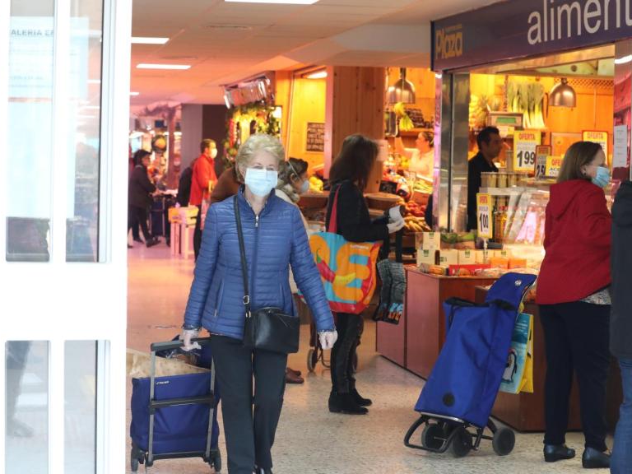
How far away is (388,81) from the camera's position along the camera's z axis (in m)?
13.5

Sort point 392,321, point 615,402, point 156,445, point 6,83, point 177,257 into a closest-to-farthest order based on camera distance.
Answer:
point 6,83
point 156,445
point 615,402
point 392,321
point 177,257

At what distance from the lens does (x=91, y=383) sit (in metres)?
3.08

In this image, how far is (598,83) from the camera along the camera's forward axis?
1212cm

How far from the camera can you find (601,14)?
6564mm

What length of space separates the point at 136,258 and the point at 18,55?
1417 centimetres

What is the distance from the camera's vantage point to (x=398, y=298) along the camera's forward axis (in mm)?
7086

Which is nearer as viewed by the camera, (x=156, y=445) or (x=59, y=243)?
(x=59, y=243)

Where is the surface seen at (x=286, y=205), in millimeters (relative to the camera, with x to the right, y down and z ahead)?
(-125, -136, 4629)

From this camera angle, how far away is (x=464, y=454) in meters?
5.58

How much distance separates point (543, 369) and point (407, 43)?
4.88 metres

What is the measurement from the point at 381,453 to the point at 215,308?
1.62 metres

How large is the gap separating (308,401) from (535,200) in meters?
2.22

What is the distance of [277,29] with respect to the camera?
9958 mm

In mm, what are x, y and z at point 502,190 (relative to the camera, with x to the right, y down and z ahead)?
(1434, -358, 8241)

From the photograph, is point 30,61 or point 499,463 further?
point 499,463

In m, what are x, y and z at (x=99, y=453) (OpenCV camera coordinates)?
(-0.62, 0.61, 3.09)

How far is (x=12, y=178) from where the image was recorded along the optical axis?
300 centimetres

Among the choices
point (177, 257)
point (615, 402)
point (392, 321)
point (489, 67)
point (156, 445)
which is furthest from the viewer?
point (177, 257)

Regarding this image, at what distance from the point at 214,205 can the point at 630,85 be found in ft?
9.45

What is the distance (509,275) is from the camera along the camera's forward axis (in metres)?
5.51

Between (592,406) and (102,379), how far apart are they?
306 cm

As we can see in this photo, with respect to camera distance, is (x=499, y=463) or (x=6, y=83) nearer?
(x=6, y=83)
